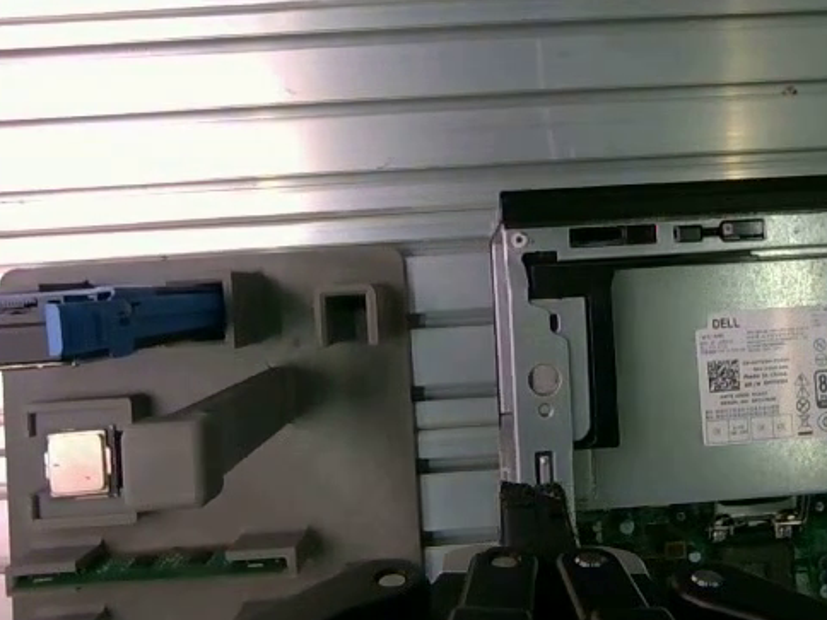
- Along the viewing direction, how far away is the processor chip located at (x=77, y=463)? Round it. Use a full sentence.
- The depth of the processor chip located at (x=77, y=463) is 34 centimeters.
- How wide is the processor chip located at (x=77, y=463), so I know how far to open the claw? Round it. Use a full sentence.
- The processor chip located at (x=77, y=463) measures 3 centimeters across.
